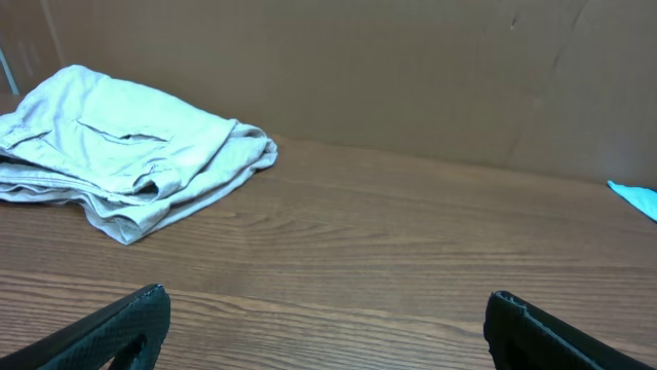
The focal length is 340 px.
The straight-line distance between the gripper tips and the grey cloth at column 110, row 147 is 42.1 cm.
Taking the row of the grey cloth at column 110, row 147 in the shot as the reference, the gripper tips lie below it.
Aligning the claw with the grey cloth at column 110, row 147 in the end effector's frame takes 27.1 cm left and 6.5 cm down.
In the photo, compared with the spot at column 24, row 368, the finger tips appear higher.
